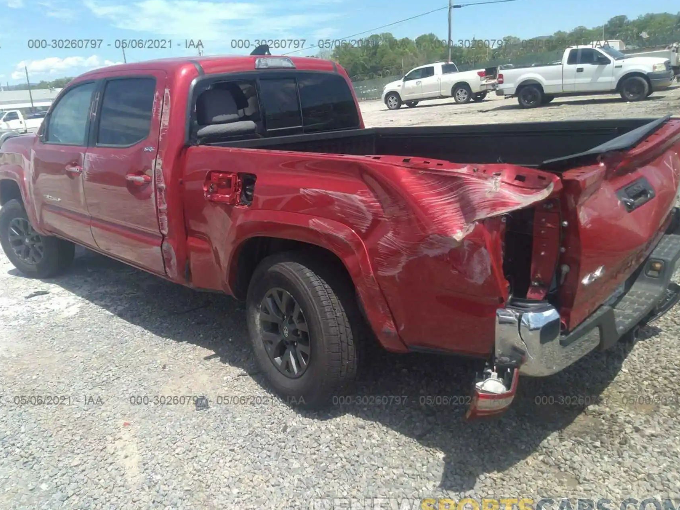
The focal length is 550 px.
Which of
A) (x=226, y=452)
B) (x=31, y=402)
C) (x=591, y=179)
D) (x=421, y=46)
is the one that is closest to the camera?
(x=591, y=179)

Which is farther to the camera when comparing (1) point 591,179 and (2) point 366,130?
(2) point 366,130

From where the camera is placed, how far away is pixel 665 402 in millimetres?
3006

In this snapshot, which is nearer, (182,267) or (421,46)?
(182,267)

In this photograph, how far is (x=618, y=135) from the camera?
11.5 ft

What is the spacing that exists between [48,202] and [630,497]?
499 centimetres

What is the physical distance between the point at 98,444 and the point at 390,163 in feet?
7.19

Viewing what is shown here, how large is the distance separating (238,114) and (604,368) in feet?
9.77

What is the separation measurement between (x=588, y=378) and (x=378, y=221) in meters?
1.72

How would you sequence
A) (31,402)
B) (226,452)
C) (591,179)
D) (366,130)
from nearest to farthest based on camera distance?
(591,179) < (226,452) < (31,402) < (366,130)

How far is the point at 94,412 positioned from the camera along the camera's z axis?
10.8 feet

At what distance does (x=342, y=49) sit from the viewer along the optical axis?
195ft

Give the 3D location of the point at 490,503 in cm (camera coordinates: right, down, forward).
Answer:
(66, 109, 245)

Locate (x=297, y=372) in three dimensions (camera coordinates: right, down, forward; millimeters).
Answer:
(-246, 673, 3171)

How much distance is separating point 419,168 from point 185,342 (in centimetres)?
253

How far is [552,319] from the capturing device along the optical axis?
226cm

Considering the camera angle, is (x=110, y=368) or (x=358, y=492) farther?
(x=110, y=368)

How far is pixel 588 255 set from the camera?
2.34m

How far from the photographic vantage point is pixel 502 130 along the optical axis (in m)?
4.09

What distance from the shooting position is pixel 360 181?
259 cm

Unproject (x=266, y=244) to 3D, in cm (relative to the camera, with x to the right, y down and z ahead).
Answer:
(-46, -6, 342)

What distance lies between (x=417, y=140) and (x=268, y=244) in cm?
183

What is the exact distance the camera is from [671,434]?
9.07 ft
